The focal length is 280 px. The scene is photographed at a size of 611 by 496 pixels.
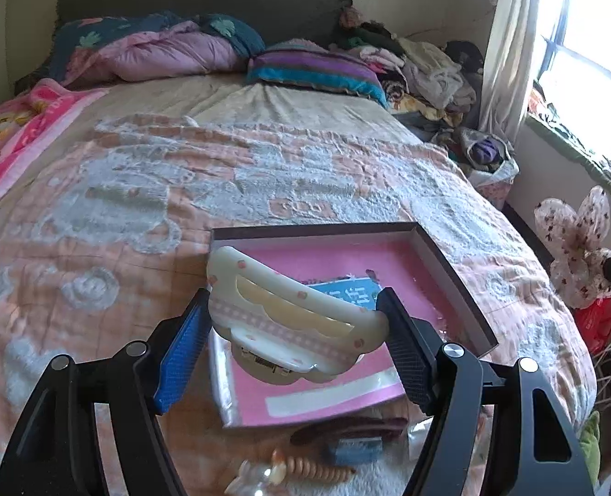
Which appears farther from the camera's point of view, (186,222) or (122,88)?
(122,88)

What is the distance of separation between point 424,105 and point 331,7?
955mm

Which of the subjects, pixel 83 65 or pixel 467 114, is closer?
pixel 83 65

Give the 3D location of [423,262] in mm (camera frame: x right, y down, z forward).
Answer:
(176, 24, 397)

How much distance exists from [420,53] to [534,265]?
1647 mm

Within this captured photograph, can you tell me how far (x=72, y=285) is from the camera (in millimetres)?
249

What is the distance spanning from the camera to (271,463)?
0.188m

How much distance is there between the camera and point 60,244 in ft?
0.925

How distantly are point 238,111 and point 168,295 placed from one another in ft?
2.070

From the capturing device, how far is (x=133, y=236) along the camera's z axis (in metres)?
0.327

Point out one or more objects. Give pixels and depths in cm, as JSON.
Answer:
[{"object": "blue printed card", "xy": [346, 291], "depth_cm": 33.4}, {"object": "pink sheet", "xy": [321, 395], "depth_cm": 24.1}]

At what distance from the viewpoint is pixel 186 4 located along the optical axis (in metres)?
1.195

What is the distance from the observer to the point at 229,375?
239mm

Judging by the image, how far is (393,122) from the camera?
3.018 ft

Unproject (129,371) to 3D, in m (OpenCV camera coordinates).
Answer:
(-0.048, 0.036, 0.062)

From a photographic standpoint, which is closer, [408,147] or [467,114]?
[408,147]

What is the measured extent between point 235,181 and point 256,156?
0.340ft

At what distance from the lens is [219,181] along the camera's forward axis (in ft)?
1.464
